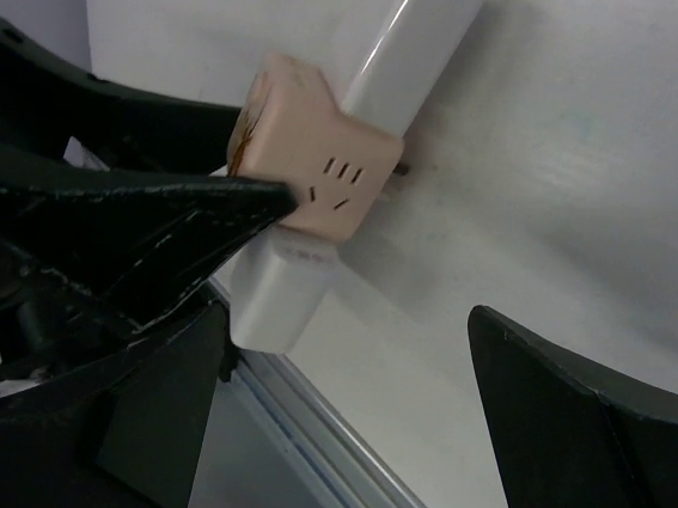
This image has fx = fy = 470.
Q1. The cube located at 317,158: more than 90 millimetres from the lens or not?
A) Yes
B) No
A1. A

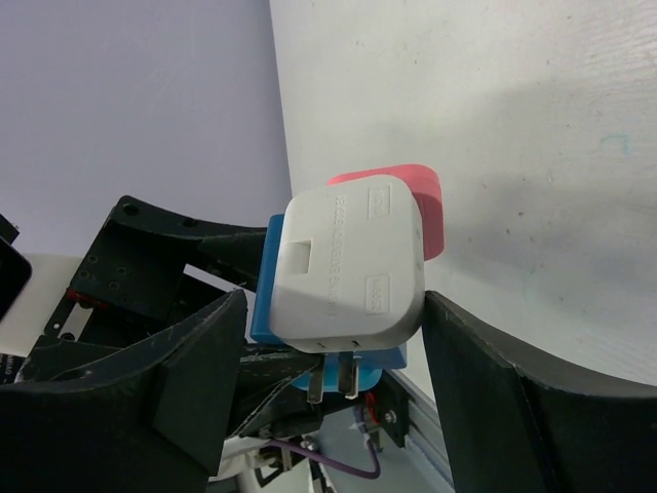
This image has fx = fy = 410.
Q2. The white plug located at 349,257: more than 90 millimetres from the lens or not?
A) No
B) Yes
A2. B

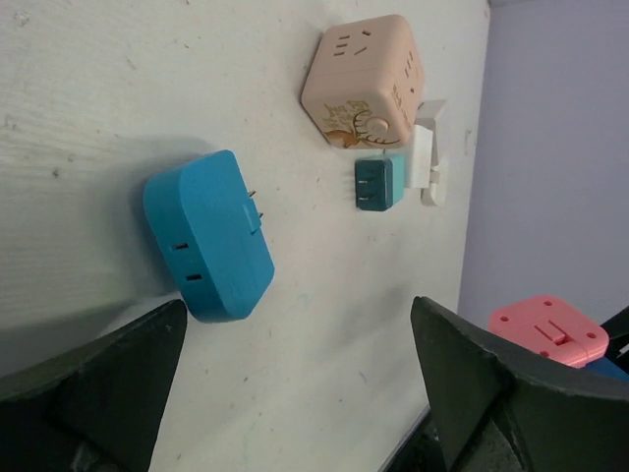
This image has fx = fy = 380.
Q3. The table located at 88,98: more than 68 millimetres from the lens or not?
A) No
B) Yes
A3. B

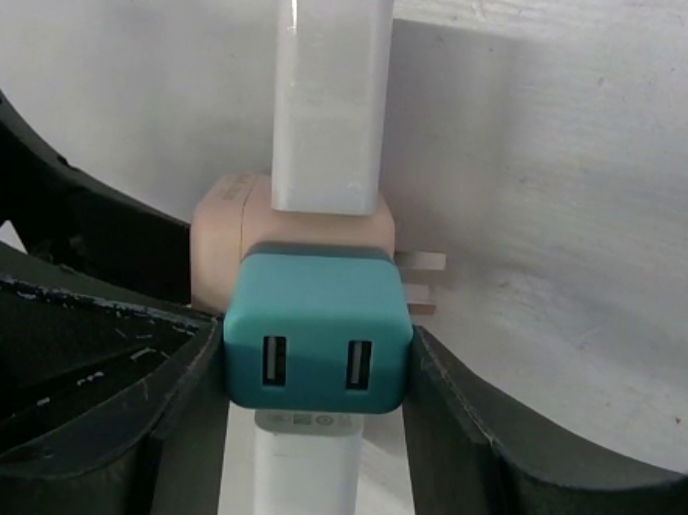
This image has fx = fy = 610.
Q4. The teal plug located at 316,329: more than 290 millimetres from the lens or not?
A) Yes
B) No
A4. B

